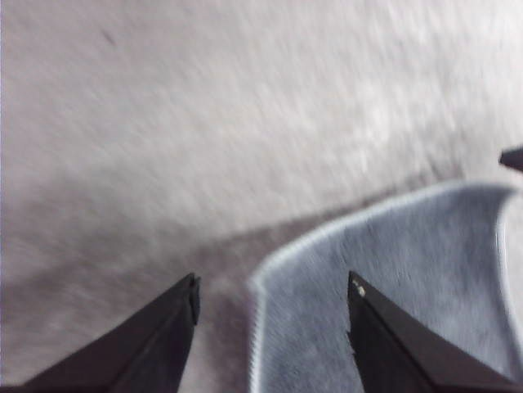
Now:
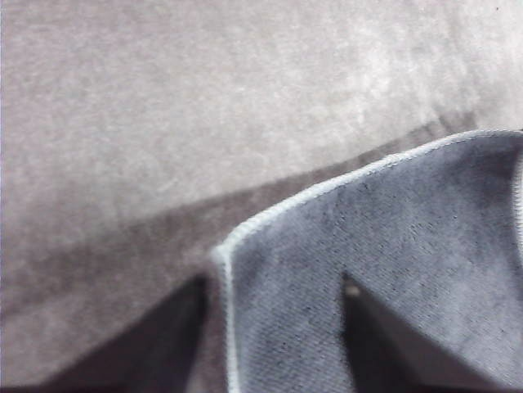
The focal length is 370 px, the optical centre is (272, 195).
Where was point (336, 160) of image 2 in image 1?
[342, 201]
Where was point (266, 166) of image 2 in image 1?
[284, 206]
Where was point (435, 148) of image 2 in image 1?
[429, 195]
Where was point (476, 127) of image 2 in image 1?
[464, 175]
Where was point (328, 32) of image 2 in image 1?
[338, 89]
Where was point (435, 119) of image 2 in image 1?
[428, 167]
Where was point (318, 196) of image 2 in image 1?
[328, 234]
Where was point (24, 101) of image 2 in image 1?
[90, 144]
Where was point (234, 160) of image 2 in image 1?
[257, 199]
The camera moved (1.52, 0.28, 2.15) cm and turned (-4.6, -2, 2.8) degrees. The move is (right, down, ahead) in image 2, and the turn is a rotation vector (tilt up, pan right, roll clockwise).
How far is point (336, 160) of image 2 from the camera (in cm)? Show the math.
Match in image 1: (342, 201)
Lens distortion: small
Corrected for the turn = (342, 201) rotated by (4.6, 2, -2.8) degrees = (355, 167)
Disparity in x = 355 - 336 = 19 px
Pixels from centre = 355 - 272 = 83 px
Depth = (focal length * move right - pixels from centre * move ahead) / disparity = (370 * 1.52 - 83 * 2.15) / 19 = (562.4 - 178.45) / 19 = 383.95 / 19 = 20.2 cm
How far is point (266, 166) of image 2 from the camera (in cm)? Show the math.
Match in image 1: (284, 206)
Lens distortion: small
Corrected for the turn = (284, 206) rotated by (4.6, 2, -2.8) degrees = (297, 175)
Disparity in x = 297 - 266 = 31 px
Pixels from centre = 297 - 272 = 25 px
Depth = (focal length * move right - pixels from centre * move ahead) / disparity = (370 * 1.52 - 25 * 2.15) / 31 = (562.4 - 53.75) / 31 = 508.65 / 31 = 16.4 cm
